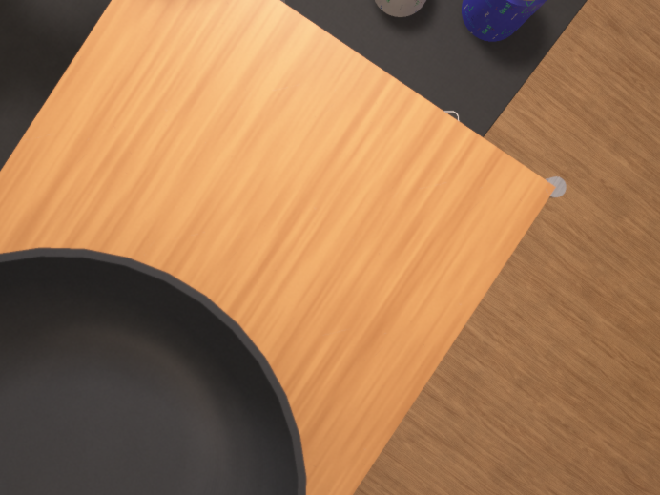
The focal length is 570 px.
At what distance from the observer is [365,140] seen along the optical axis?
0.239m

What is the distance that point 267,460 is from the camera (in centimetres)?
21.4

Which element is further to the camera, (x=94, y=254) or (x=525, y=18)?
(x=525, y=18)

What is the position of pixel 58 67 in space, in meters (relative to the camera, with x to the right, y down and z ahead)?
(-0.379, -0.251, 0.789)

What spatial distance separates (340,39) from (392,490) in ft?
4.565

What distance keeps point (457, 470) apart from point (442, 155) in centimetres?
169.8

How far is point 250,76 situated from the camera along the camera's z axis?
23.6 cm

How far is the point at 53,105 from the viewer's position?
0.757 ft

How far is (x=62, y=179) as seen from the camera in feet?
0.758

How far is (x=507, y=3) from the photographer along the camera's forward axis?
27.82 inches

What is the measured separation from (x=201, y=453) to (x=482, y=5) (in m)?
0.699

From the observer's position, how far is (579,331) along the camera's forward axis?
1.763m

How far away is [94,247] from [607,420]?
188.2cm

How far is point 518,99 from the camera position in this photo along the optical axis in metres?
1.749

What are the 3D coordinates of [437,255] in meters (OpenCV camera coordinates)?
(0.045, 0.003, 0.241)

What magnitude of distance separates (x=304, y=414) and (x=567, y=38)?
5.981 ft

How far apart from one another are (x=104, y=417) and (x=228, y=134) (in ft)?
0.415

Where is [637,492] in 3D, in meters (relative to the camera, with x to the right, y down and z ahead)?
(0.948, 0.758, 1.775)

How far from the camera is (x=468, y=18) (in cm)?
80.0
